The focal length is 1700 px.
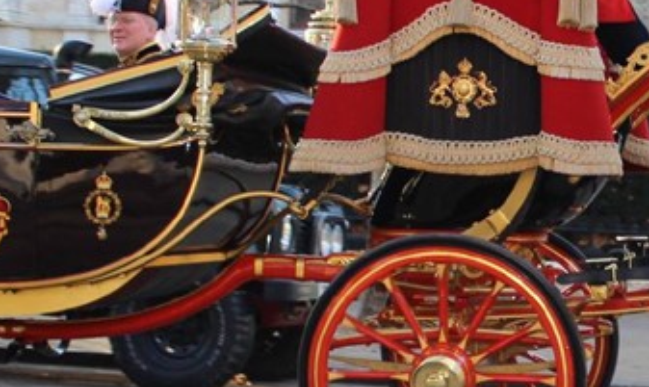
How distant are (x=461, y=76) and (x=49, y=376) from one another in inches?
177

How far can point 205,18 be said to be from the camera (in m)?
6.11

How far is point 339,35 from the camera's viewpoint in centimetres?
606

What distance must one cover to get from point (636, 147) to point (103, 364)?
4.32m

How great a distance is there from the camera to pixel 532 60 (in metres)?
5.81

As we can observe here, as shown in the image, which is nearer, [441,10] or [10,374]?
[441,10]

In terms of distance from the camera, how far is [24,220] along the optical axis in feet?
21.5

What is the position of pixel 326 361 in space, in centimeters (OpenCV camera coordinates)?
(1, 58, 594)

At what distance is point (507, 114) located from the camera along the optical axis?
5916mm

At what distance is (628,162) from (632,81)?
0.67m

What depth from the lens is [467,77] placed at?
5.94 meters

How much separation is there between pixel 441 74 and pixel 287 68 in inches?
30.9

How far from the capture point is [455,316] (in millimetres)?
6231

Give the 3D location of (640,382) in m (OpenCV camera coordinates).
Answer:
(1.77, 1.06, 9.55)

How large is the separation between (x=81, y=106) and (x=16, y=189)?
0.45 m

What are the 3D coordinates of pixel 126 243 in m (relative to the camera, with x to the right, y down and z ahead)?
(-0.75, 0.19, 6.50)

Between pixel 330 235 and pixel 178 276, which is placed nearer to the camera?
pixel 178 276

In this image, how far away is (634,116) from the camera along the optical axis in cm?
637

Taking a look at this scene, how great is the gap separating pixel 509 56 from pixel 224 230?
4.50ft

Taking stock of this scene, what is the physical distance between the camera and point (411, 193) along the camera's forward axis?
631cm

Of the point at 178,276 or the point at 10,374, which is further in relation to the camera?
the point at 10,374
